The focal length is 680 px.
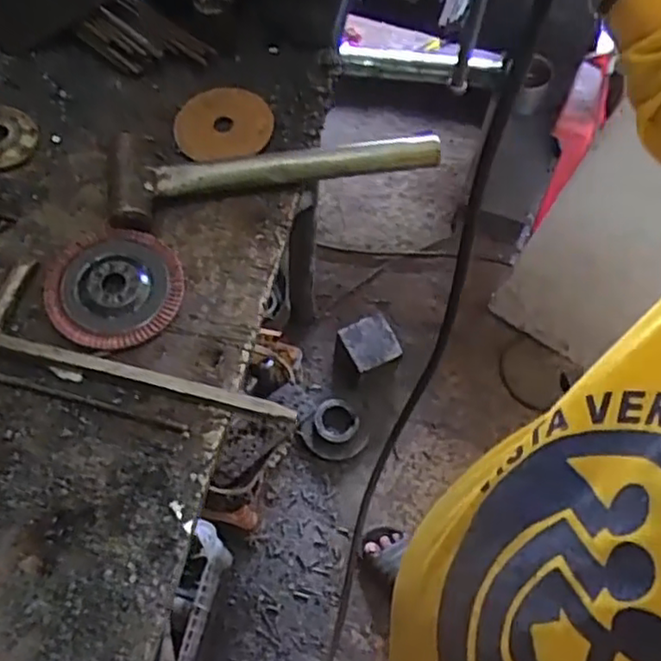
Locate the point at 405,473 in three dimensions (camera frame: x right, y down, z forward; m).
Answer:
(0.143, 0.274, 1.309)

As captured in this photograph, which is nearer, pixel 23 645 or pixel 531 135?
pixel 23 645

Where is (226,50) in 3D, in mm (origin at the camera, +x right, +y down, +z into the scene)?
(-83, -223, 545)

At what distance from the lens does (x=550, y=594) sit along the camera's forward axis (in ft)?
0.85

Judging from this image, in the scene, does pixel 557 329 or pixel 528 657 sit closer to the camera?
pixel 528 657

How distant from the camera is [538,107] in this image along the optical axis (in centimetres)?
130.6

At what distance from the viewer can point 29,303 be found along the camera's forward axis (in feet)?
1.53

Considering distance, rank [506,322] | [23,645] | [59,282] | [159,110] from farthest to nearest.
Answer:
[506,322] > [159,110] > [59,282] > [23,645]

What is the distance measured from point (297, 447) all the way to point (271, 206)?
2.804 feet

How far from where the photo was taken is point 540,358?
143.5 cm

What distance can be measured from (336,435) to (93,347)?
2.870 ft

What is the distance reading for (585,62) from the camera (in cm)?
133.3

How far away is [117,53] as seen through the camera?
1.783 feet

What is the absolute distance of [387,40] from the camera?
1.60 meters

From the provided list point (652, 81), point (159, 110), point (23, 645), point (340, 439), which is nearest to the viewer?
point (23, 645)

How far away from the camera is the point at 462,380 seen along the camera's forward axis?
4.456 feet

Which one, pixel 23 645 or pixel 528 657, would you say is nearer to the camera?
pixel 528 657

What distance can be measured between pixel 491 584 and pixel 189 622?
87.8 cm

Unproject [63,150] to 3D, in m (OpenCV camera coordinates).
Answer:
(-0.205, -0.138, 0.523)

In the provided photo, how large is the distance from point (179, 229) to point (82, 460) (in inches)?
6.91

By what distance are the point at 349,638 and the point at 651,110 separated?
1.01 metres

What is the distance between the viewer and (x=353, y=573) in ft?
4.02

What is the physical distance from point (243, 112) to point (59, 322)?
22.0 cm
